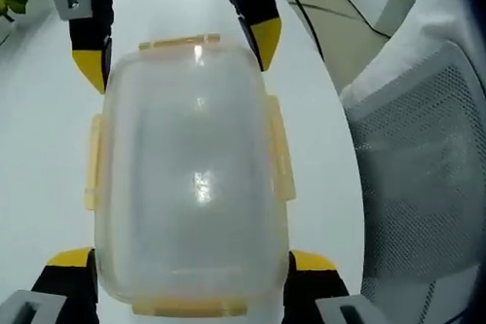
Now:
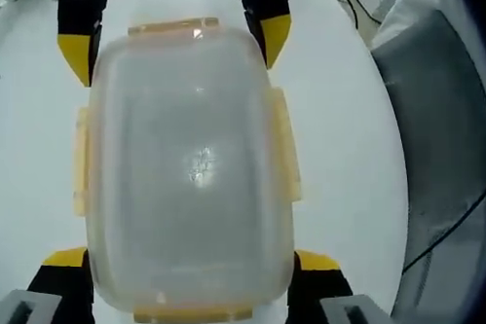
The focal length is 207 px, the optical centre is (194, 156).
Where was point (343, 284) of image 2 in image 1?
on the gripper
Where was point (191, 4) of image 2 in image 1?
hidden
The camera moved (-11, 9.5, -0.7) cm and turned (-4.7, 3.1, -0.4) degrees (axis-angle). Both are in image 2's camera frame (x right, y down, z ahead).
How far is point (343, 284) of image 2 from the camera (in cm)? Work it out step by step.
Match in image 1: it moves with the camera, so can't triangulate
Estimated depth ≈ 5.6 cm
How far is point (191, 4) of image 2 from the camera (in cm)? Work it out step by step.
Match in image 1: hidden, so can't triangulate
Estimated depth ≈ 21.5 cm
